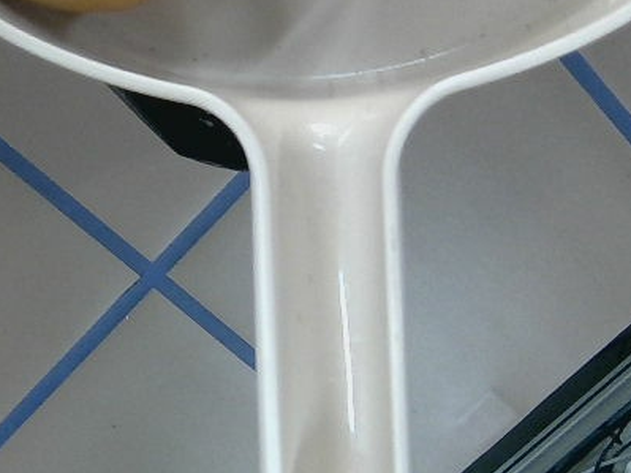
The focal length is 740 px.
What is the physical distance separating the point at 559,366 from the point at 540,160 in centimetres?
14.8

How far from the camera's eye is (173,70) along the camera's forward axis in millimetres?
186

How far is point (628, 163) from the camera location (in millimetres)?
453

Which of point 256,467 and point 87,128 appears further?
point 256,467

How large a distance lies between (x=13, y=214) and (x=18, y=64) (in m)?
0.083

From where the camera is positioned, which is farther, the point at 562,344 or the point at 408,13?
the point at 562,344

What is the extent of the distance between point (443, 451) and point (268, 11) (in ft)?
1.292

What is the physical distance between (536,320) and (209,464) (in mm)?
236

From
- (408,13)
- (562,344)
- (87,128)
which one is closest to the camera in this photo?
(408,13)

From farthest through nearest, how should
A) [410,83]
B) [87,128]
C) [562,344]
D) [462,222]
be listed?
[562,344]
[462,222]
[87,128]
[410,83]

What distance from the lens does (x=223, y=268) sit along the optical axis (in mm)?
448

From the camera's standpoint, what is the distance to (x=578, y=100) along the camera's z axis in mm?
439

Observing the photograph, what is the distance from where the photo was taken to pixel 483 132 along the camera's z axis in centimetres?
43.7

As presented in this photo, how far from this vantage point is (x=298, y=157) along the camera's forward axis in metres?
0.159

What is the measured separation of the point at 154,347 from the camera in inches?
17.91

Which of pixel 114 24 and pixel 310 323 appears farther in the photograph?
pixel 114 24

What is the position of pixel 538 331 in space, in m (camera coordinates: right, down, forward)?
(0.145, 0.062, 0.485)

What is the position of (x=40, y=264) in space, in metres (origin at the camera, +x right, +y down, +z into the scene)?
(-0.161, 0.017, 0.424)

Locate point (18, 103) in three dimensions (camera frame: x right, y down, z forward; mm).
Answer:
(-164, -73, 403)

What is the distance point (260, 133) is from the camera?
158 millimetres

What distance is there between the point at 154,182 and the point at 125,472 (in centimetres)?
19.9

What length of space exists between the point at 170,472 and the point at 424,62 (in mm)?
381

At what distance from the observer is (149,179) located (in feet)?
1.401
